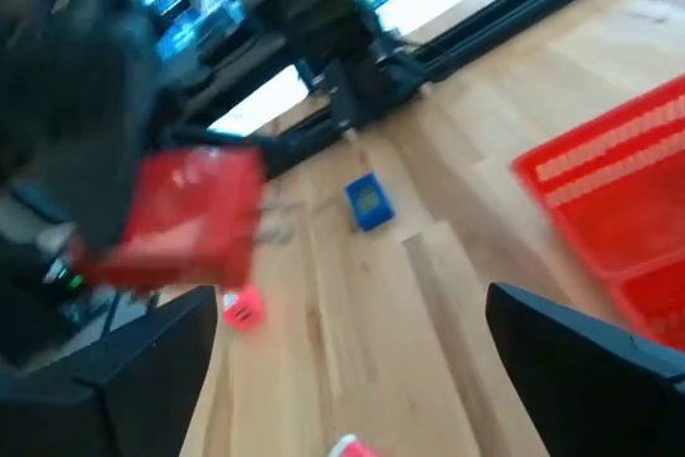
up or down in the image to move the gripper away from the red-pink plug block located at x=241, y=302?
up
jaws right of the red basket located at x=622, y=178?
nope
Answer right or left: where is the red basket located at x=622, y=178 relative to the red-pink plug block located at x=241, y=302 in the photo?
right
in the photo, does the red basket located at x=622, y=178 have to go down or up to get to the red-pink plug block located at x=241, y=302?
down
